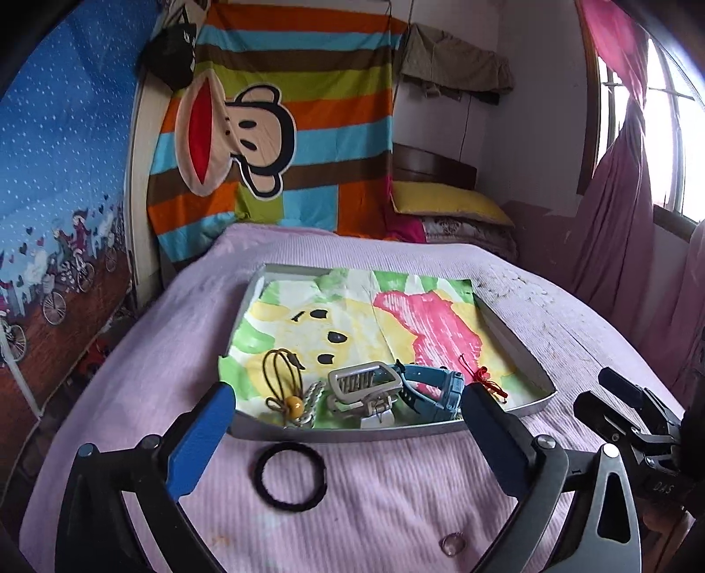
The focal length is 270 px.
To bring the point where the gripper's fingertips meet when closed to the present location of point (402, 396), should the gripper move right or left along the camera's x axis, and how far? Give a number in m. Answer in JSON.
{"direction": "right", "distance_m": 0.049}

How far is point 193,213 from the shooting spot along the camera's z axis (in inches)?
40.18

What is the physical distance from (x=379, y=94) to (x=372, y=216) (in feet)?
2.507

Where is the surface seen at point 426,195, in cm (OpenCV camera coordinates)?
(37.8, -54.1, 120.4)

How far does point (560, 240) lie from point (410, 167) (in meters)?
0.990

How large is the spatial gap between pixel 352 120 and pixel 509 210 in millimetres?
1043

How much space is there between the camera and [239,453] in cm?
16.4

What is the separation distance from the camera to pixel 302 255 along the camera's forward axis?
453 millimetres

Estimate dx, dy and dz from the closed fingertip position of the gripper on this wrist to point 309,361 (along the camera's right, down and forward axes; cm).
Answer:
(-3.9, 1.9, 13.6)

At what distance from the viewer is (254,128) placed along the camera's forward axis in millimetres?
1120

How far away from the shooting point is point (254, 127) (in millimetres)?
1119

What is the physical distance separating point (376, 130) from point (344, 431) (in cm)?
150.4

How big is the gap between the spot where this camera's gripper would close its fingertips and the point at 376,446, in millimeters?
105

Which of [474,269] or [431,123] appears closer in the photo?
[474,269]

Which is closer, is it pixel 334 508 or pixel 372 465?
pixel 334 508

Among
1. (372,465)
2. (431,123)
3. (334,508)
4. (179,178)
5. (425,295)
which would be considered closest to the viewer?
(334,508)

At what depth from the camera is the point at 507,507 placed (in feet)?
0.506

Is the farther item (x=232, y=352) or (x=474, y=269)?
(x=474, y=269)

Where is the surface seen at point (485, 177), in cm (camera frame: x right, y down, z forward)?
(93.4, -88.3, 152.2)

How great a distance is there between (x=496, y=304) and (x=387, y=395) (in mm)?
331

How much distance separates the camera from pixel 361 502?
15.5cm

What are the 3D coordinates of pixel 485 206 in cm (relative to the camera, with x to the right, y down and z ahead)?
(70.3, -51.5, 119.9)

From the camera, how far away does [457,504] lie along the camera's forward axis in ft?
0.535

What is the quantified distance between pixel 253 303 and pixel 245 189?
1038 millimetres

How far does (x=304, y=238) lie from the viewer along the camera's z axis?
1.738 feet

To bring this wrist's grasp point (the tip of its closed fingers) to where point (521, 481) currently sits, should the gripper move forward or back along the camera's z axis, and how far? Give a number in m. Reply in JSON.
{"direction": "back", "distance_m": 0.077}

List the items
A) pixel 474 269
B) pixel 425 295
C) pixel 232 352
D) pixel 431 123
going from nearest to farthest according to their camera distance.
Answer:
1. pixel 232 352
2. pixel 425 295
3. pixel 474 269
4. pixel 431 123
